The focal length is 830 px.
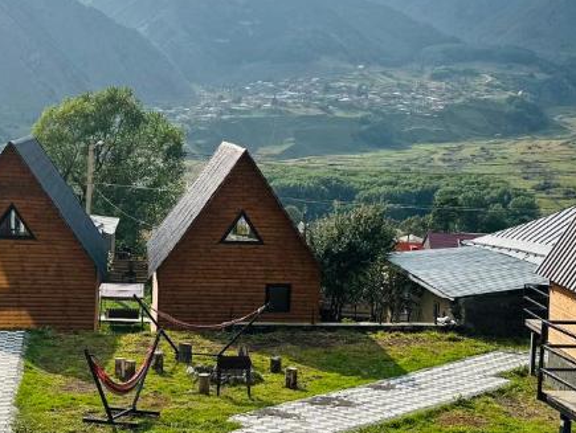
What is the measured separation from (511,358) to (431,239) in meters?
43.8

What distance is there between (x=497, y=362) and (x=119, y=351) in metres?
12.4

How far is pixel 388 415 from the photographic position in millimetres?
21146

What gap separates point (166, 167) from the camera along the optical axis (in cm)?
6699

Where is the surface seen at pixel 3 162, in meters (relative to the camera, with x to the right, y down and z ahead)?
(-10.41, -1.98, 29.34)

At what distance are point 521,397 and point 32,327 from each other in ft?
56.4

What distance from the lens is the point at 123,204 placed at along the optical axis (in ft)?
213

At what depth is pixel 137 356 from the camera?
86.2 feet

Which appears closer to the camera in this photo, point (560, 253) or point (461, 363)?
point (560, 253)

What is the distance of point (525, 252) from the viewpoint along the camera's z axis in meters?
34.0

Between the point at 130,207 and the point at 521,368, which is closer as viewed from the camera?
the point at 521,368

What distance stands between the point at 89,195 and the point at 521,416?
32.3 m

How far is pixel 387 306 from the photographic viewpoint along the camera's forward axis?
139 ft

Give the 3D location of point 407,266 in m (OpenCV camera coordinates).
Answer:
(5.20, 2.22, 37.75)

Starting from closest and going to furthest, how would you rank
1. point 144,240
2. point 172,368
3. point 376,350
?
point 172,368 < point 376,350 < point 144,240

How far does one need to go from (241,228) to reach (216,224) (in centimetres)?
102

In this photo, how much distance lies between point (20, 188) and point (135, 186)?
34898 mm

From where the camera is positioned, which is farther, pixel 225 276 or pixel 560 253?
pixel 225 276

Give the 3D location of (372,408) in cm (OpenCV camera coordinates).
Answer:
(212, 493, 2179)

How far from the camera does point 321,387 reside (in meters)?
24.0

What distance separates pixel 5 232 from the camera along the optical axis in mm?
29882

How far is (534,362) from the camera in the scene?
2597cm

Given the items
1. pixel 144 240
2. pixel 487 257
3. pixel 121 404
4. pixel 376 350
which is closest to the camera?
pixel 121 404
